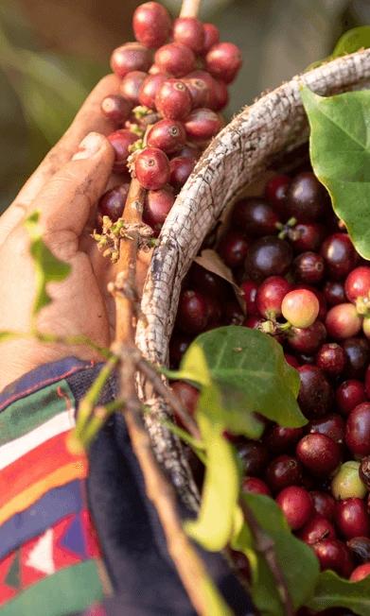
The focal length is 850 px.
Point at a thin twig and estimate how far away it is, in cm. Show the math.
Location: (169, 398)
Opposite edges: (140, 359), (201, 439)
Span in pixels = √((201 - 140)² + (439 - 359)²) = 101 px
Real span ≈ 2.6 cm
Distance = focal length × real span / span in pixels = 850 × 2.6 / 101 = 21.9 cm
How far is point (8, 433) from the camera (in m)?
0.27
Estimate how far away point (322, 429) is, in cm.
30.2
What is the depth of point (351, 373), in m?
0.32
